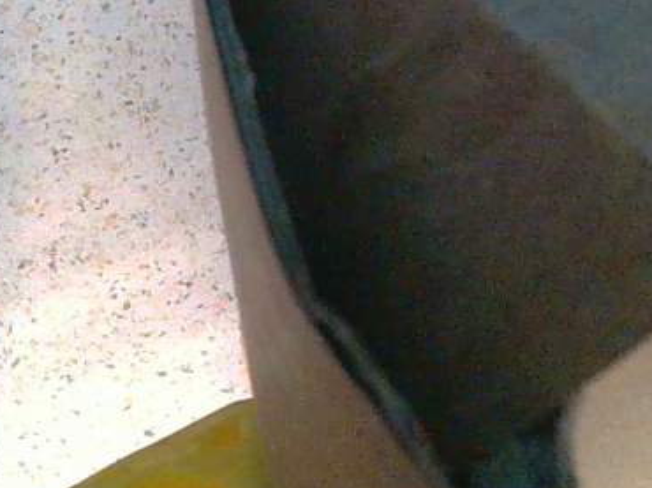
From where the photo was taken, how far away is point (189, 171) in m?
0.296

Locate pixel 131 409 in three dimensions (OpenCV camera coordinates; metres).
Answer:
(-0.084, 0.071, 0.297)

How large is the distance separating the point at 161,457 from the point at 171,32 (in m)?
0.242

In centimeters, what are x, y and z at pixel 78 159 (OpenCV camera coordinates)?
(-10.0, -3.4, 27.0)

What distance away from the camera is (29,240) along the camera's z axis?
0.264 meters

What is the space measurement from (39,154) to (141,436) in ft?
0.423

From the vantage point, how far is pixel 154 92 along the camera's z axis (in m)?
0.283

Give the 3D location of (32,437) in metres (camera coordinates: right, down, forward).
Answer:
(-0.119, 0.078, 0.275)

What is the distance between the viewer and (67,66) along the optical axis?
0.862 feet

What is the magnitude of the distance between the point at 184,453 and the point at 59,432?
0.231 meters

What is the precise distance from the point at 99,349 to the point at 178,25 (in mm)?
141

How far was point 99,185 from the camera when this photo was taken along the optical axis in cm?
27.6

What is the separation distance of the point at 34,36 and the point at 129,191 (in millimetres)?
72

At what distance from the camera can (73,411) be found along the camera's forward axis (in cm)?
28.3

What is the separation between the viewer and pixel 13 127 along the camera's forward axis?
255mm

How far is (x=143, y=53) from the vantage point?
27.9 cm

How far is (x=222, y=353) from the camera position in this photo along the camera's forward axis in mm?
316
